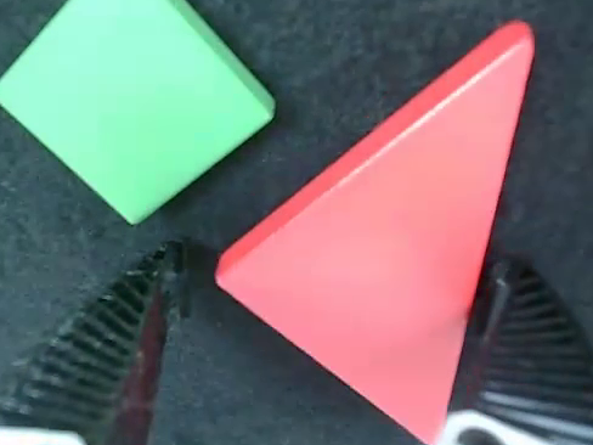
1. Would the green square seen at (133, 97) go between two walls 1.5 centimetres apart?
No.
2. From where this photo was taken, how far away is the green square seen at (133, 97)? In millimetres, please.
94 millimetres.
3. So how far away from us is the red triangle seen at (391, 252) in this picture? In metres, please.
0.107 metres.
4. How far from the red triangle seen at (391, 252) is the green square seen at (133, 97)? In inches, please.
2.3 inches.
